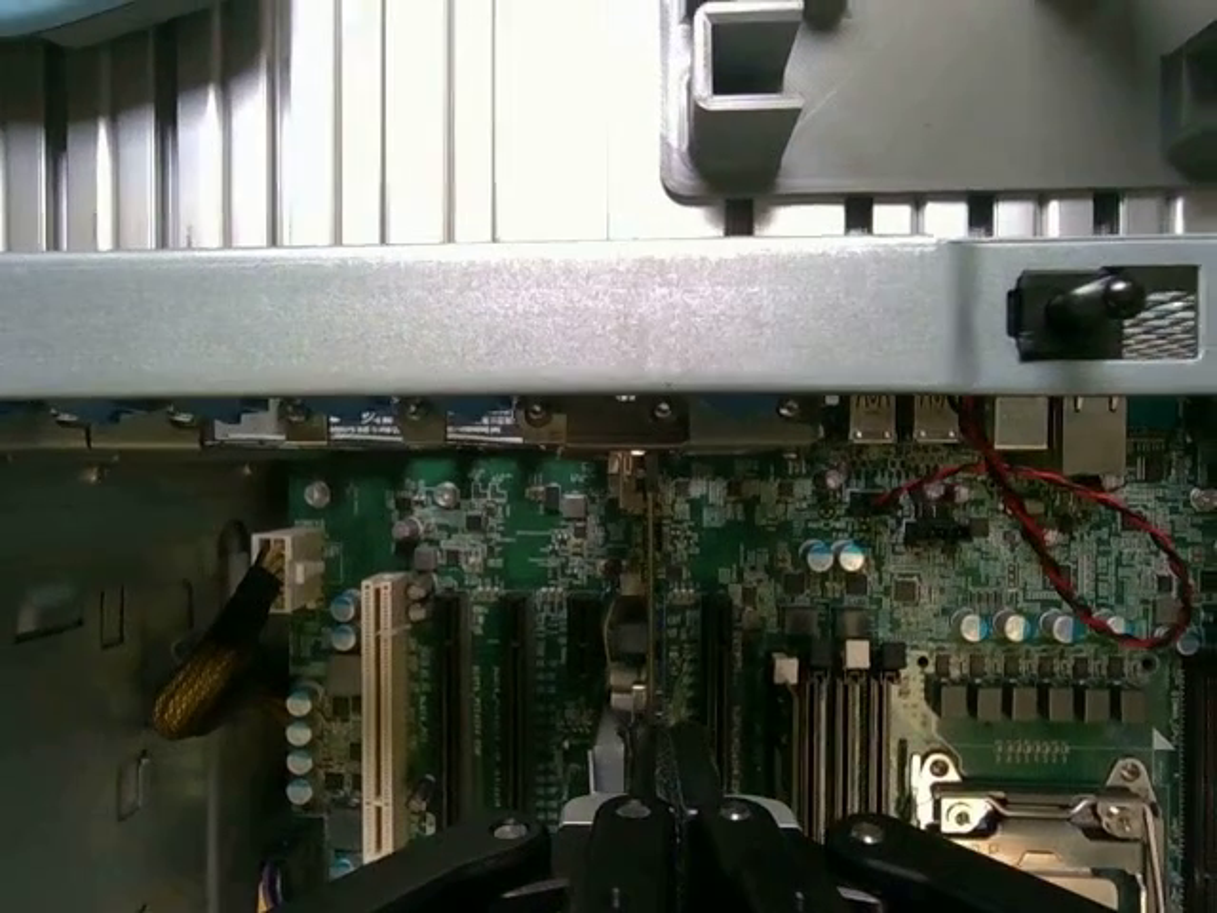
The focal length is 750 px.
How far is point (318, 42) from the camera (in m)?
0.254
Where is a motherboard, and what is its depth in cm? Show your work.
Position in the image: (871, 651)
Edges: (289, 625), (1184, 664)
Span in the image = √((1184 − 289)² + (664 − 625)²) = 896 px
Real span ≈ 27.6 cm
Depth = focal length × real span / span in the image = 750 × 27.6 / 896 = 23.1 cm
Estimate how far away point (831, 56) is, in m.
0.242
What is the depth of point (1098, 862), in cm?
21.8
